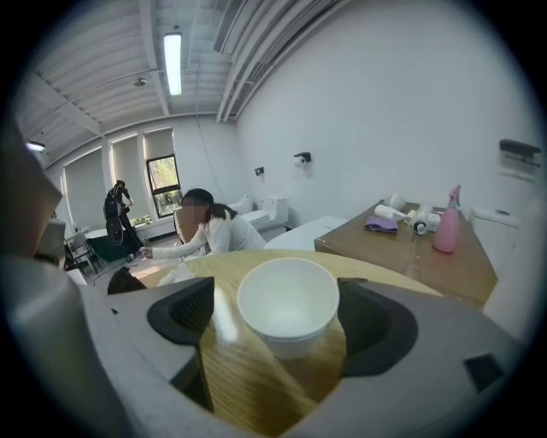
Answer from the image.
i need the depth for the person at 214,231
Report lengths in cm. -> Close to 68.8 centimetres.
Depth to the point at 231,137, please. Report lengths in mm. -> Looks like 2442 millimetres.
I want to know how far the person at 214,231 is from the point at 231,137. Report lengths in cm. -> I get 260.9 centimetres.
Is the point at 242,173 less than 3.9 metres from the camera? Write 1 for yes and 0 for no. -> 1
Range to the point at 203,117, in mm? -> The point at 203,117 sits about 2084 millimetres away.
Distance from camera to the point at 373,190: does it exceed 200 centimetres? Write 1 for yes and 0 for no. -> 0
